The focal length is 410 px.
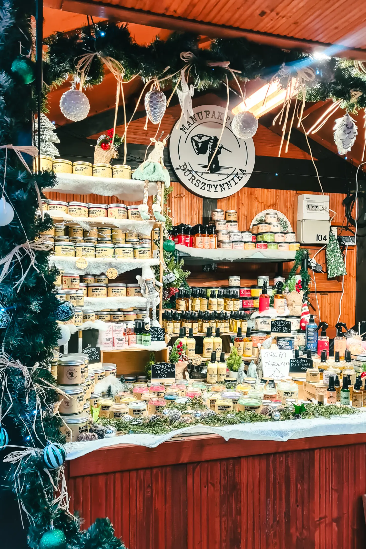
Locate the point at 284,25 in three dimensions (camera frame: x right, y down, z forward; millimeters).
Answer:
(412, -1006, 1647)

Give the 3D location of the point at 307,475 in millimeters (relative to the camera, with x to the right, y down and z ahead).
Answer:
(633, 1023, 2076)

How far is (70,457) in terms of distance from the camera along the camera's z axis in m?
1.73

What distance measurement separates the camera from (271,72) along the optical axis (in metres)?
1.84

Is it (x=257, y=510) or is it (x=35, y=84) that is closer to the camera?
(x=35, y=84)

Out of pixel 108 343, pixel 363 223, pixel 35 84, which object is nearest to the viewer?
pixel 35 84

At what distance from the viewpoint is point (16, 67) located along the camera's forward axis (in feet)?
4.33

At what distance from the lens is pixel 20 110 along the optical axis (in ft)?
4.54

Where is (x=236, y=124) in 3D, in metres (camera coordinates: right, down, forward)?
(0.27, -0.75, 2.04)

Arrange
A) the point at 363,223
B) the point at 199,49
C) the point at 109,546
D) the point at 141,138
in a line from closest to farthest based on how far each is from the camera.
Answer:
the point at 109,546, the point at 199,49, the point at 141,138, the point at 363,223

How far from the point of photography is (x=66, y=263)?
10.3 feet

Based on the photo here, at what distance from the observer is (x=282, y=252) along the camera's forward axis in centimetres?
464

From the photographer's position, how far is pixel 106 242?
3.35 m

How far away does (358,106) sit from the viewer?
7.06ft

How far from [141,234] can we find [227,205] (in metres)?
1.83

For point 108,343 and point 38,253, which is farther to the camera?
point 108,343

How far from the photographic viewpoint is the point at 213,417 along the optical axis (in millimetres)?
2104

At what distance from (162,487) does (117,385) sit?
32.6 inches

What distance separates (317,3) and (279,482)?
2.10 metres

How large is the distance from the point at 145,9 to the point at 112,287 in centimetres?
218

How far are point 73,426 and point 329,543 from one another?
1437mm

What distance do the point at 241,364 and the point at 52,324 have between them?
1.78 metres
